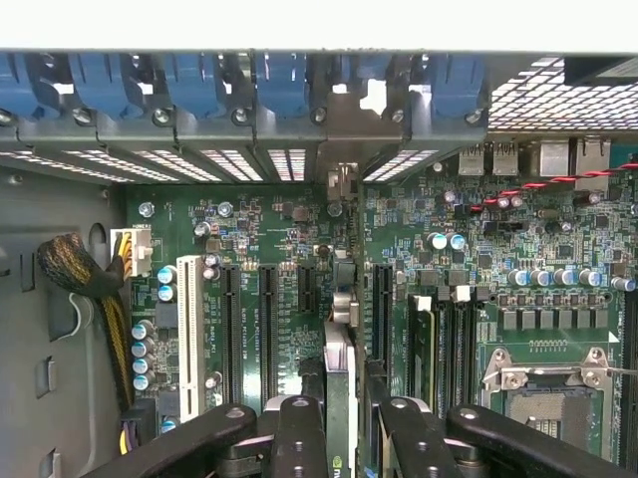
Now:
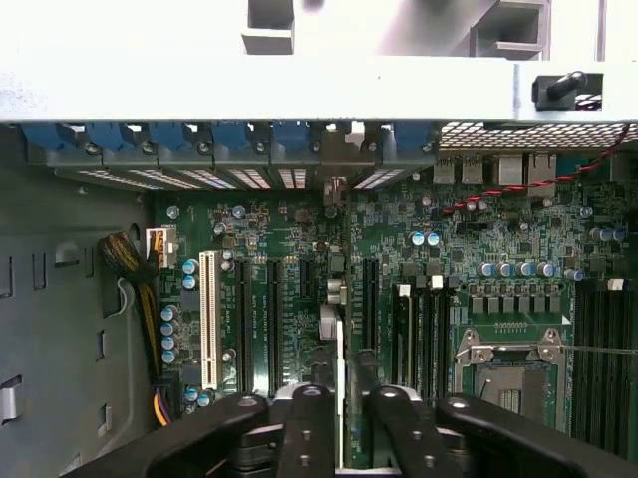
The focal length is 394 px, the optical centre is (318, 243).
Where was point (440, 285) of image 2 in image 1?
[466, 297]
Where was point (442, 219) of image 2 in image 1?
[467, 218]
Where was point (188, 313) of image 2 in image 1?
[166, 329]
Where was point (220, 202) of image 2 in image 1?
[203, 198]
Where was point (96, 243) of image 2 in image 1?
[37, 248]
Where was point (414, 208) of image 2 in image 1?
[434, 205]
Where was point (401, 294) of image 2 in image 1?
[420, 308]
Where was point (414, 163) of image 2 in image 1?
[454, 139]
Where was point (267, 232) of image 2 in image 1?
[259, 233]
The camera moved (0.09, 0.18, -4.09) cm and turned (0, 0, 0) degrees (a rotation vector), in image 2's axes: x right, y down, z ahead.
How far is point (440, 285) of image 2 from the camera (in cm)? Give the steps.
Match in image 1: (466, 297)
Lens distortion: small
Without the rotation = (466, 297) rotated by (0, 0, 0) degrees = (466, 297)
Parallax in x = 466 − 440 = 26 px
Pixels from centre = 466 − 318 = 148 px
Depth = (focal length × move right − pixels from centre × move ahead) / parallax = (394 × 0.09 − 148 × (-4.09)) / 26 = (35.46 − (-605.32)) / 26 = 640.78 / 26 = 24.6 cm
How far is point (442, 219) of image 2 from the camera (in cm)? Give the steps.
Match in image 1: (467, 218)
Lens distortion: small
Without the rotation = (467, 218) rotated by (0, 0, 0) degrees = (467, 218)
Parallax in x = 467 − 442 = 25 px
Pixels from centre = 467 − 318 = 149 px
Depth = (focal length × move right − pixels from centre × move ahead) / parallax = (394 × 0.09 − 149 × (-4.09)) / 25 = (35.46 − (-609.41)) / 25 = 644.87 / 25 = 25.8 cm
